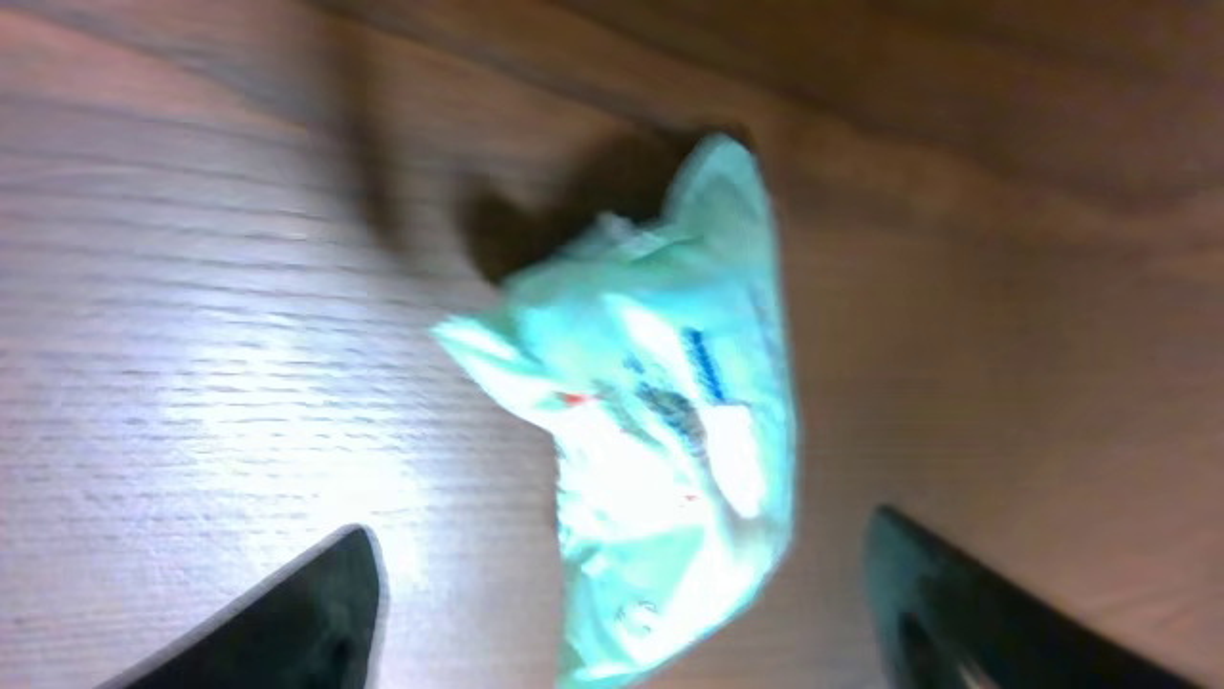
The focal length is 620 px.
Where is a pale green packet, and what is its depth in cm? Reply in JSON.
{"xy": [626, 351], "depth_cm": 11.6}
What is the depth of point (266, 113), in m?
0.111
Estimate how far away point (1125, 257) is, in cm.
20.0
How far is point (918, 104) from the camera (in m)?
0.153
